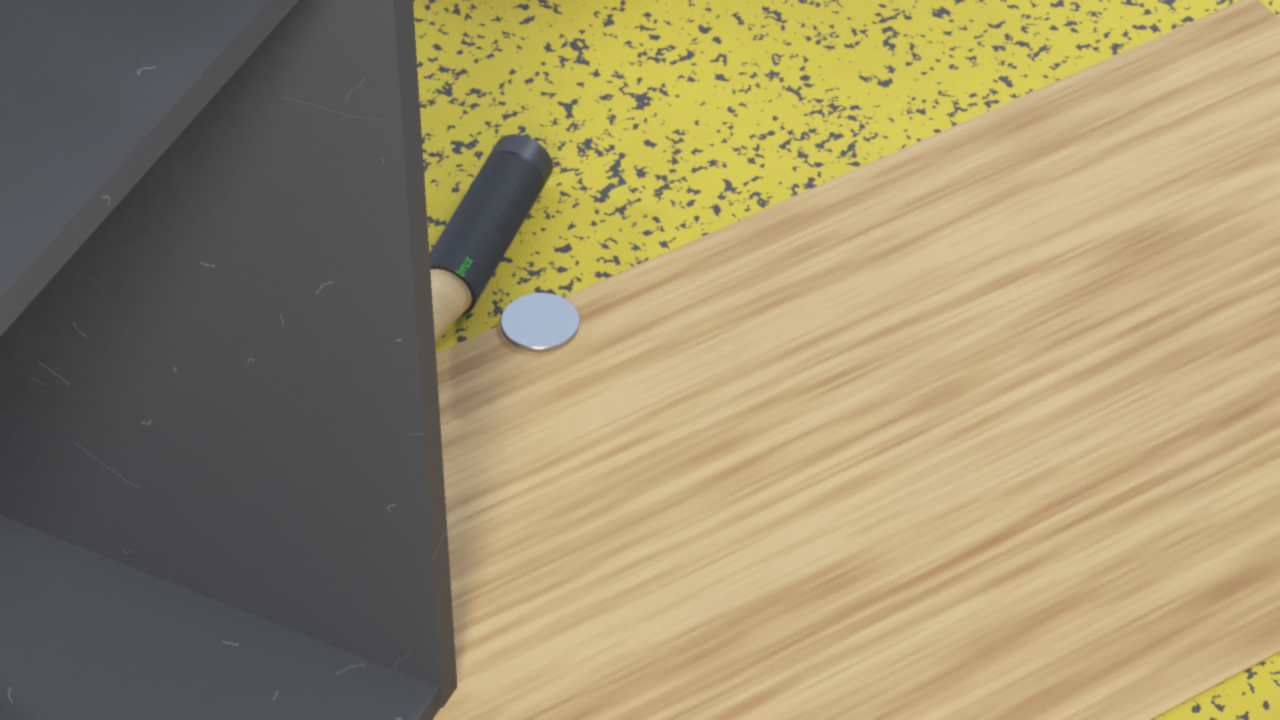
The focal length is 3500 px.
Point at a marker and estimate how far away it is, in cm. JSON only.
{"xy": [485, 225], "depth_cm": 96.8}
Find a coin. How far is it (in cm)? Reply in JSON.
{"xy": [540, 322], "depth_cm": 96.3}
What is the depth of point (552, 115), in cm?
102.7
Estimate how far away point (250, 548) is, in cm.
86.2
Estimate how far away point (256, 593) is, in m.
0.874
